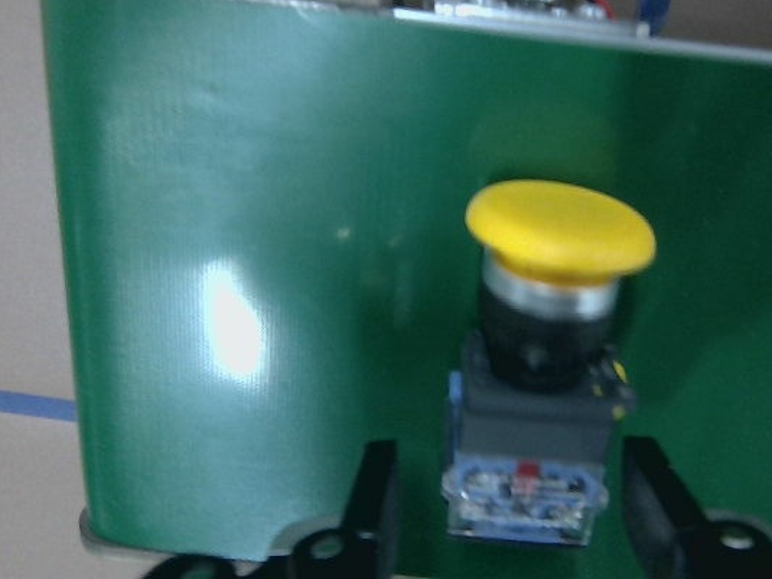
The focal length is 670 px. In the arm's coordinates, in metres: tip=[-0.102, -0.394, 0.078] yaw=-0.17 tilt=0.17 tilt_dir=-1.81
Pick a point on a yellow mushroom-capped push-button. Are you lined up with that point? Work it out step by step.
Yellow mushroom-capped push-button: at (559, 233)
Spot straight below the gripper: (507, 475)
Gap right in the image ≈ 0.011 m
Gap up in the image ≈ 0.063 m
Image right, in the arm's axes = (cos(yaw), sin(yaw)) = (cos(-0.17), sin(-0.17)) = (0.986, -0.169)
Image up, in the arm's axes = (-sin(yaw), cos(yaw)) = (0.169, 0.986)
Move = gap right · image right + gap up · image up = 0.011 · (0.986, -0.169) + 0.063 · (0.169, 0.986) = (0.021, 0.060) m
Goal = tip + move = (-0.102, -0.394) + (0.021, 0.060) = (-0.081, -0.334) m
Distance to move = √(0.021² + 0.060²) = 0.064 m
Lined up (within 0.02 m)? 0.064 ≥ 0.02, so no
